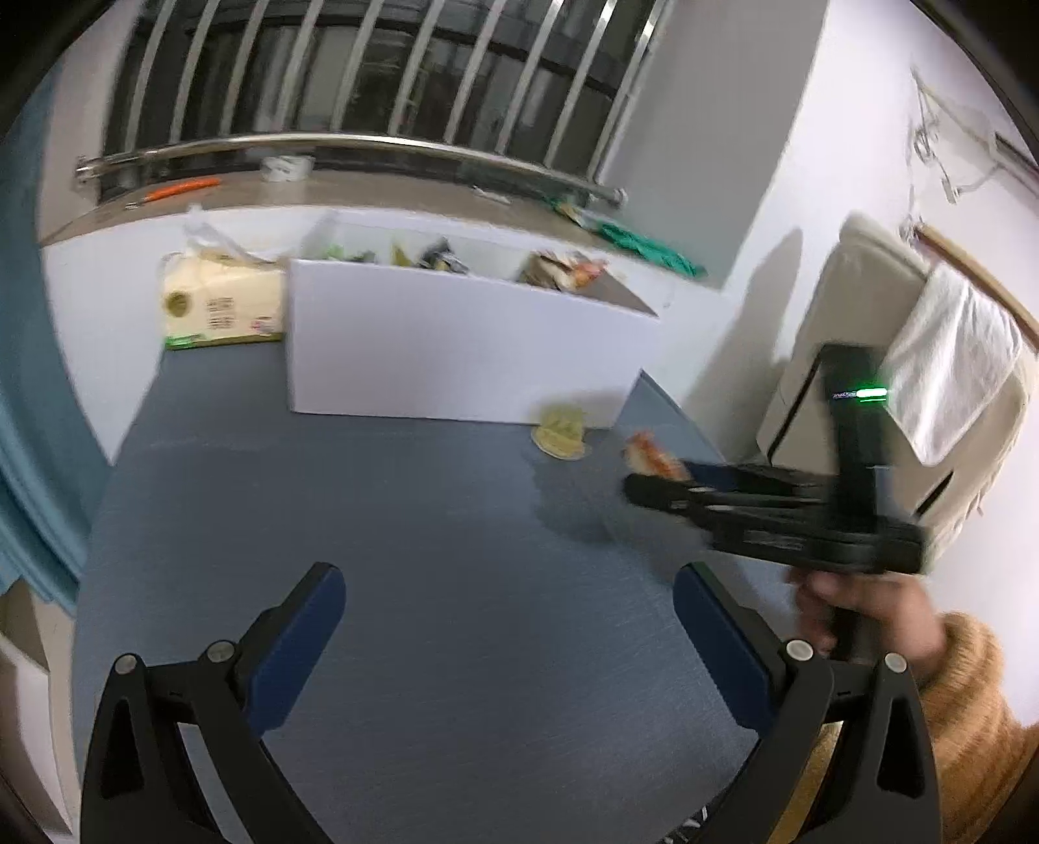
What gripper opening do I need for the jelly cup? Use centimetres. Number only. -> 4.5
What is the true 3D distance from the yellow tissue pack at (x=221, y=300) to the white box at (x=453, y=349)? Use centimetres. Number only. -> 23.1
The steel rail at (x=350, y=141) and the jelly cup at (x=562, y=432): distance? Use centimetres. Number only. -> 77.2
